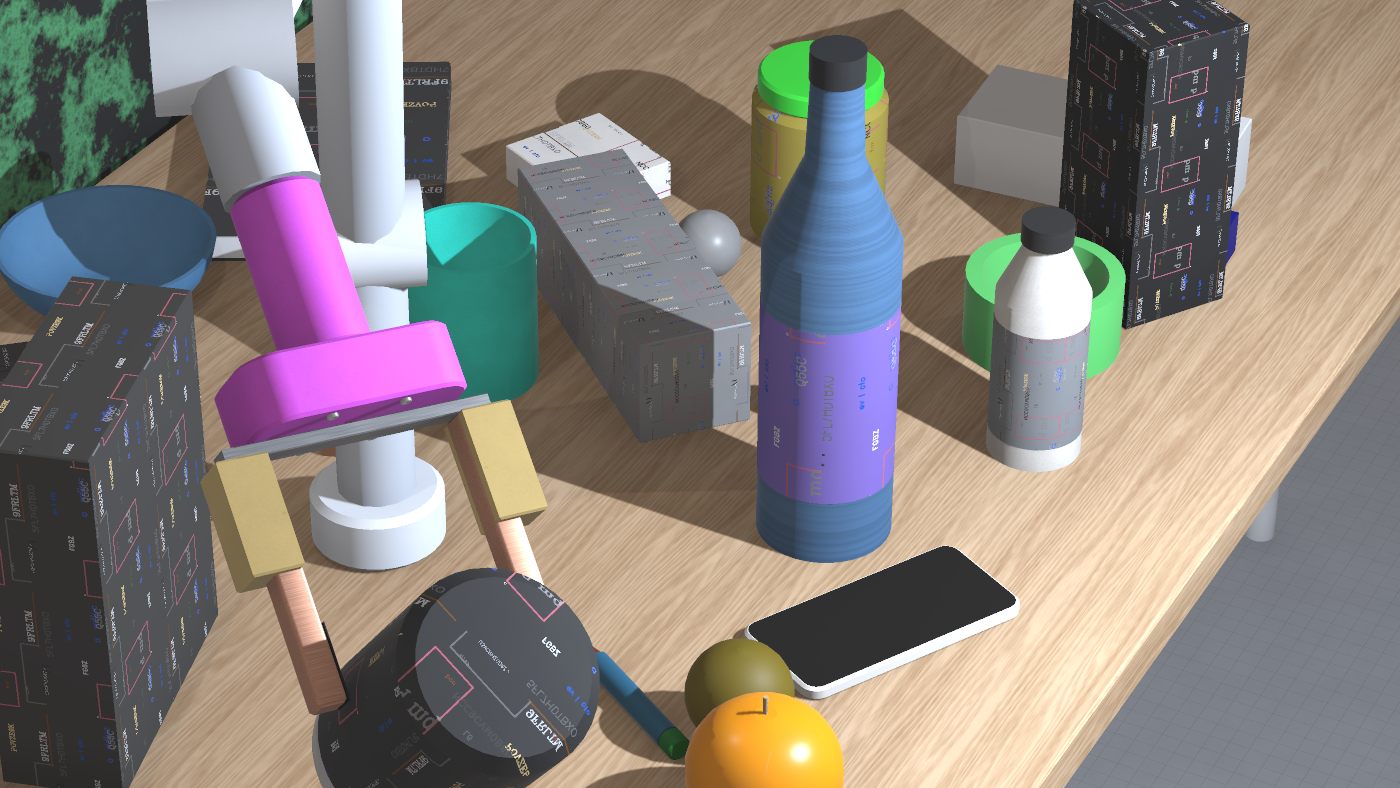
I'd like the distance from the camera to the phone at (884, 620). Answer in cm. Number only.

199

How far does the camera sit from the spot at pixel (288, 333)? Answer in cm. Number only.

156

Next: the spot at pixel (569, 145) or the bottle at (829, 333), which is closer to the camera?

bottle at (829, 333)

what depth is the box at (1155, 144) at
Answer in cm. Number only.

218

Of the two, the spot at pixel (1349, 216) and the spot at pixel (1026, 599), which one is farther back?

spot at pixel (1349, 216)

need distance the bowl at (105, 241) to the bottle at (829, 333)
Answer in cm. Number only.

55

